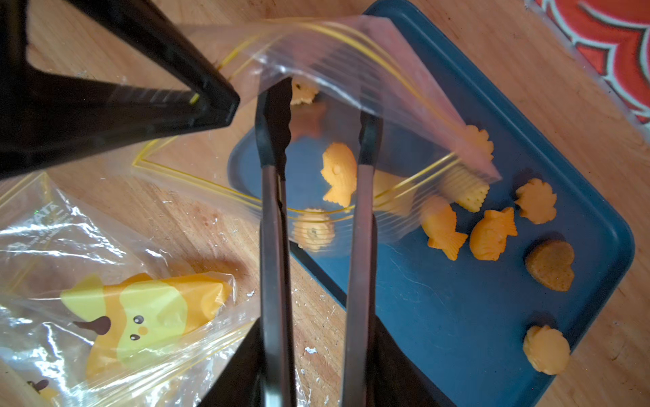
Is the tool center point of the end effector to the left of the blue tray at (457, 311)? Answer yes or no.
Yes
As the camera sees it, how much left or right, up or down, and forward or back does the yellow fish at (491, 232) need to travel to get to the blue tray at (457, 311)? (Unit: m) Use signs: + is right and up and forward.
(-0.026, -0.079, 0.012)
